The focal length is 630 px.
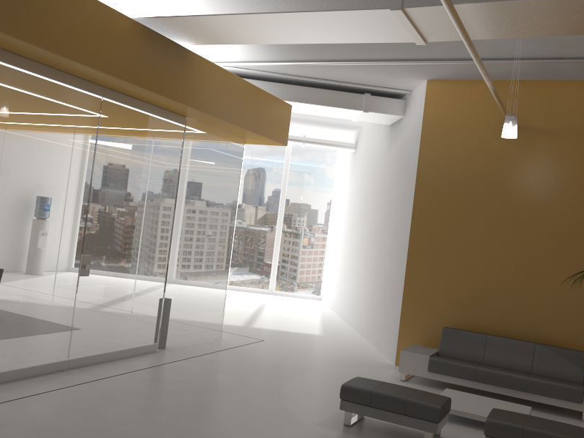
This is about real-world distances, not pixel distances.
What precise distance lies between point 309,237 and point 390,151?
647 centimetres

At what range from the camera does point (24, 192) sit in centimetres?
638

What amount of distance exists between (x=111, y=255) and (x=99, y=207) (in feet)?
2.11

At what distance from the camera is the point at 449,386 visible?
8957 millimetres

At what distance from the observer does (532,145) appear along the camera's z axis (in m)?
9.37

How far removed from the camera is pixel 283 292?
17927 mm

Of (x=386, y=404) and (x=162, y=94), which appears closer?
(x=386, y=404)

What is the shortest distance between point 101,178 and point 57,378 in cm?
230

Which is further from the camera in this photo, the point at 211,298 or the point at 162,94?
the point at 211,298

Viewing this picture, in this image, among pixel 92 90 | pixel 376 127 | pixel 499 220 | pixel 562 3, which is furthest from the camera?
pixel 376 127

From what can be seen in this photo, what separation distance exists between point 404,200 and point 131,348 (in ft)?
16.4

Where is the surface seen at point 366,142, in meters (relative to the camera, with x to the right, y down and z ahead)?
(1.66, -1.73, 14.31)

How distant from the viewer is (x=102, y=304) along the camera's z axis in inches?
301

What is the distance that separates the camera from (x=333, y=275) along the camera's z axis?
1642cm

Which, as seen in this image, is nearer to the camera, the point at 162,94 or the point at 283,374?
the point at 162,94

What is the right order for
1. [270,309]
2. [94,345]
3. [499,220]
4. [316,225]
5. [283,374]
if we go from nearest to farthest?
[94,345]
[283,374]
[499,220]
[270,309]
[316,225]

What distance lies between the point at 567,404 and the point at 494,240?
2.49 meters

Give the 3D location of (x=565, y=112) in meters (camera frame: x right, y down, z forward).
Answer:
(3.91, -1.53, 9.21)

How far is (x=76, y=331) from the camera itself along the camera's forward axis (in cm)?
728

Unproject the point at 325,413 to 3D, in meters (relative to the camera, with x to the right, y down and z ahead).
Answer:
(0.35, 2.07, 6.84)

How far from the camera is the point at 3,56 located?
5.95m

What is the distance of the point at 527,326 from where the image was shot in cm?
925

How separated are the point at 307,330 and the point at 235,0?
24.3 feet
